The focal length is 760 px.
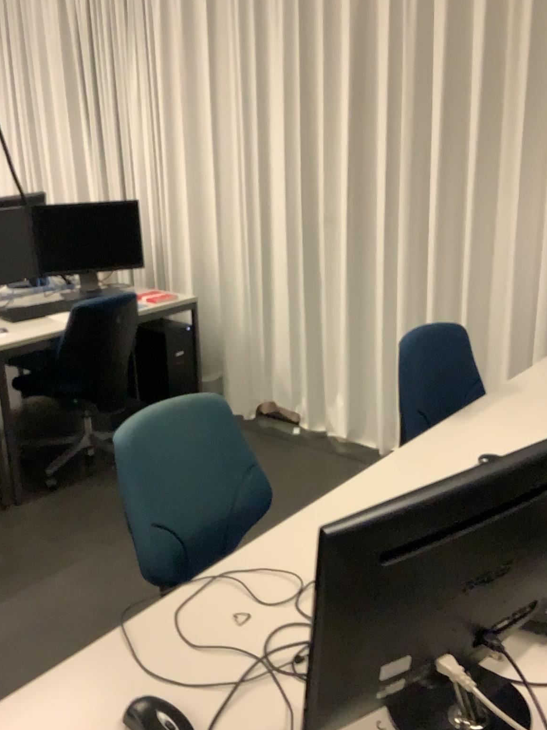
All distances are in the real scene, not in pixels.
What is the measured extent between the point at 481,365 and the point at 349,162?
1.08 meters

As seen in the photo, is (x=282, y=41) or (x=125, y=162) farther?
(x=125, y=162)

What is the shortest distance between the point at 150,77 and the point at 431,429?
9.29ft

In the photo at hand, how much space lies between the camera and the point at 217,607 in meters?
1.34

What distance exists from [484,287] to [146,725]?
100 inches

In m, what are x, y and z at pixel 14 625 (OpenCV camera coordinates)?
(-0.85, 0.86, 2.50)

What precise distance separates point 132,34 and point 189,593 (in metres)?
3.59

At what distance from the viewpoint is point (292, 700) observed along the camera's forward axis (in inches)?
44.0

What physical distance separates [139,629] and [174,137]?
131 inches

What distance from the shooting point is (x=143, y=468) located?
1.63 metres

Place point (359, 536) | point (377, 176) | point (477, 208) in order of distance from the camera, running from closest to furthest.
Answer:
point (359, 536)
point (477, 208)
point (377, 176)

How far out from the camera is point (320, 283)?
375 cm

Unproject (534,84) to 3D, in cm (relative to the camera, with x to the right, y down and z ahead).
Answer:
(98, -106, 288)

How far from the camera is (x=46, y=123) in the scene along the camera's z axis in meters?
4.71

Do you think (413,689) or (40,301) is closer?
(413,689)

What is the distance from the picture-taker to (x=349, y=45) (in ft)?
11.0

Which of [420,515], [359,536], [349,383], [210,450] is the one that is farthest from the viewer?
[349,383]

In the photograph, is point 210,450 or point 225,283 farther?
point 225,283

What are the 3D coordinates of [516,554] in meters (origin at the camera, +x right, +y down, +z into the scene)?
(0.33, 0.26, 1.05)

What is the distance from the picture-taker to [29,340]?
330 centimetres

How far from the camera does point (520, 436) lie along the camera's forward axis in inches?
80.1

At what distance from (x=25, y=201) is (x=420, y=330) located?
8.08 ft

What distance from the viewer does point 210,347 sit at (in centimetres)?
435
